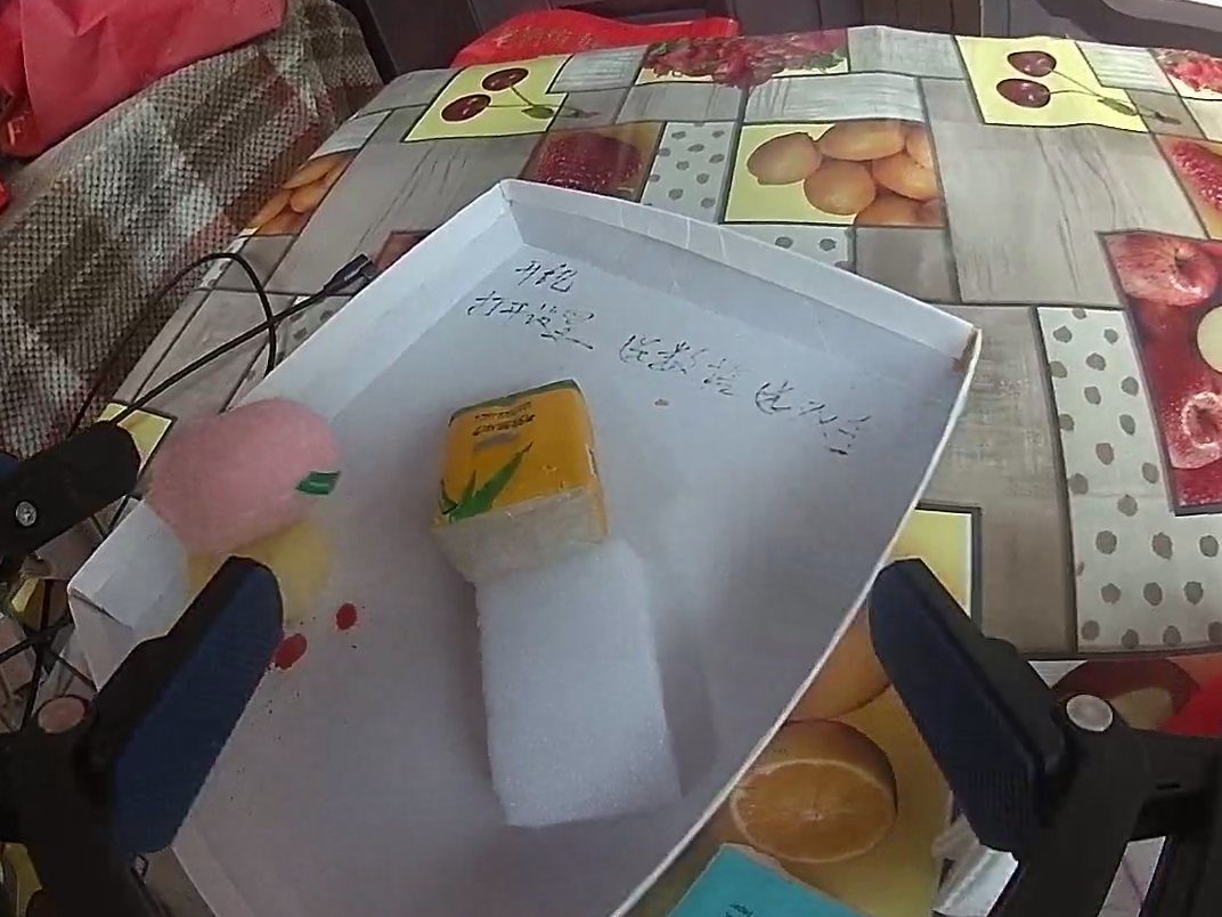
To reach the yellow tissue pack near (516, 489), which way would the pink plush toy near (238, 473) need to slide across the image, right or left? right
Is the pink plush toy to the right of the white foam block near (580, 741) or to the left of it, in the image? left
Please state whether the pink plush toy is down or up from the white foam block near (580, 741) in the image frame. up
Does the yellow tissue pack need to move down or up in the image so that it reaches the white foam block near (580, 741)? down
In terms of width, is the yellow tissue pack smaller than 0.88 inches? no
